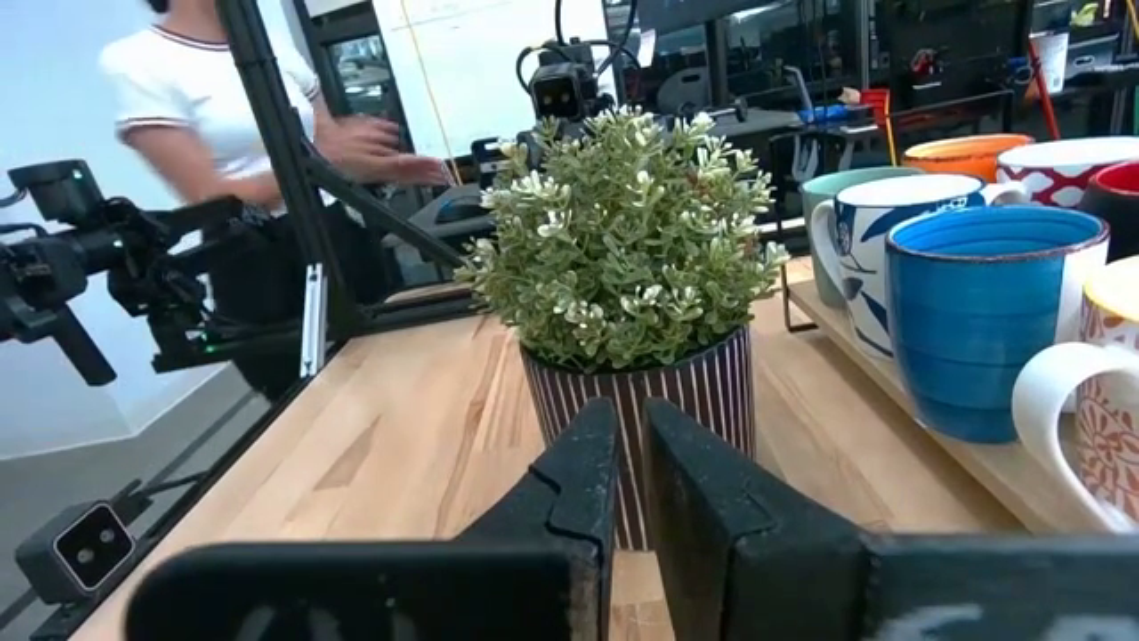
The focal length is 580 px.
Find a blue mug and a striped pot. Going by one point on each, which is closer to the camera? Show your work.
Blue mug: pixel (990, 266), depth ~ 24.1 cm
Striped pot: pixel (705, 383), depth ~ 28.2 cm
Compare the depths: 24.1 < 28.2
Answer: blue mug
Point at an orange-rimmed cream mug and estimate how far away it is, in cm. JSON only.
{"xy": [967, 154], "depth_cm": 43.6}
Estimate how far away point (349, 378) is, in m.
0.654
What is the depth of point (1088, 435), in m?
0.199
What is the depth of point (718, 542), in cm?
6.6
